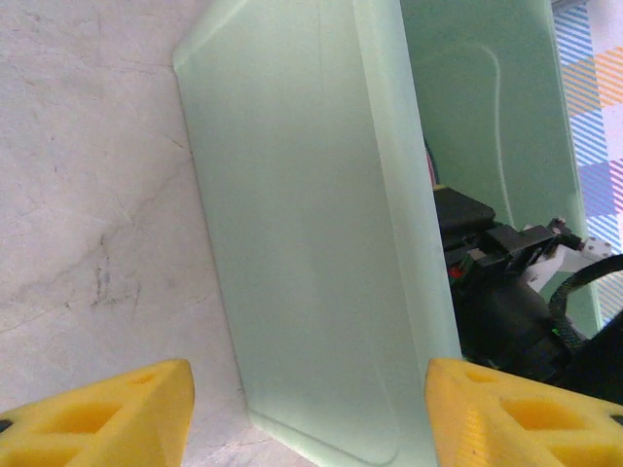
gripper advance to level with the plastic bin seen at column 299, row 101: 122 mm
hand lateral shift for the plastic bin seen at column 299, row 101: Left: 4 mm
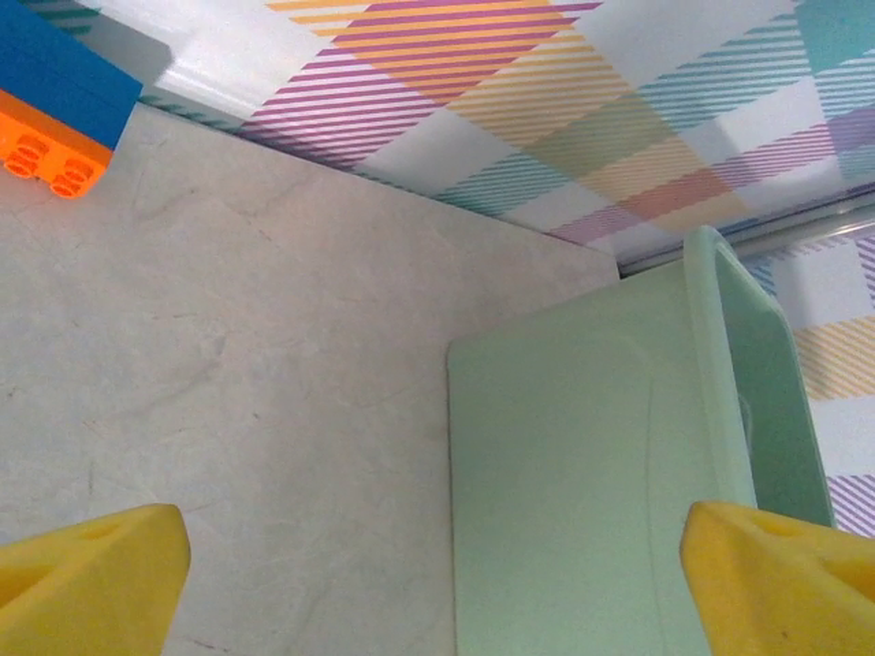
gripper advance to level with the orange block seen at column 44, row 149: 147 mm
hand lateral shift for the plastic bin seen at column 603, row 410: Right: 96 mm
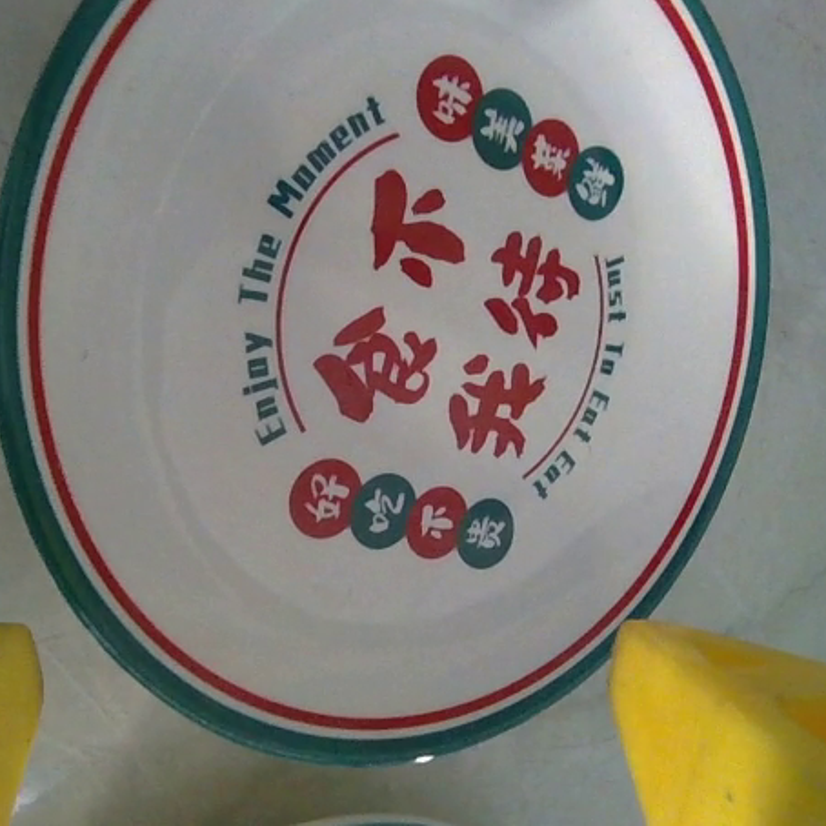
gripper advance to level with the plate seen at column 379, row 281: 75 mm
hand lateral shift for the plate seen at column 379, row 281: Right: 12 mm
